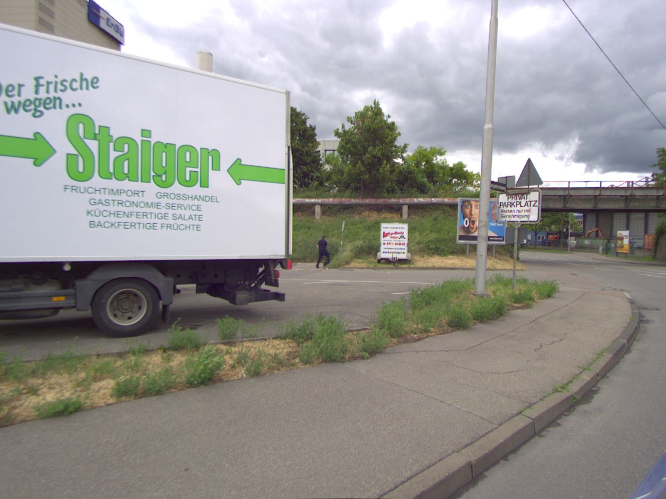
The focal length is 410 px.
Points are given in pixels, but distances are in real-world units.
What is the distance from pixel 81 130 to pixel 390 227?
18.9 m

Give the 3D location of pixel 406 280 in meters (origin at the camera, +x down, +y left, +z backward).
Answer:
(1.01, -2.55, -14.09)

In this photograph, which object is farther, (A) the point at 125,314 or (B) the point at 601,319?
(B) the point at 601,319

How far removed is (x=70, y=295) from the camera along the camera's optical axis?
5.23 meters

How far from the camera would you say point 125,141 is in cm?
541

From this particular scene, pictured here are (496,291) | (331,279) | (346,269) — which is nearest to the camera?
(496,291)

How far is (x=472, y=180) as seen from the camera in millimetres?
45224

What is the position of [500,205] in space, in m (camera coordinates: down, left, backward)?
(-1.24, -4.88, -11.82)

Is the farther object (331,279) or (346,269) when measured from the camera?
(346,269)

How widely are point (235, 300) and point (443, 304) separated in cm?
354

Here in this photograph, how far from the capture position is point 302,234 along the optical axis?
2954cm

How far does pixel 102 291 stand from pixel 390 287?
7682mm

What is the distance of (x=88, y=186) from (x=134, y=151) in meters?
0.70

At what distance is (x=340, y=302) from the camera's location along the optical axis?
8.73 m

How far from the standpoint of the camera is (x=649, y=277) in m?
19.0

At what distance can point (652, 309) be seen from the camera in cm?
1023

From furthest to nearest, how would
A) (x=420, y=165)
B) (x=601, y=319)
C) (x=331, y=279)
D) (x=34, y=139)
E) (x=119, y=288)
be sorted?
1. (x=420, y=165)
2. (x=331, y=279)
3. (x=601, y=319)
4. (x=119, y=288)
5. (x=34, y=139)

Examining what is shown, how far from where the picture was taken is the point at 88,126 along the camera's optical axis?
205 inches

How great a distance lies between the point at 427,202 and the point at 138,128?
28.6 m

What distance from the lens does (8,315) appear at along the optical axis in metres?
4.96

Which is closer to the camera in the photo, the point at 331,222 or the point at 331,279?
the point at 331,279

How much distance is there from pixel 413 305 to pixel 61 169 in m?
5.26

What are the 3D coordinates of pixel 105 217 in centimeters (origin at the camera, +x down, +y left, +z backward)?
(-39, 287, -532)
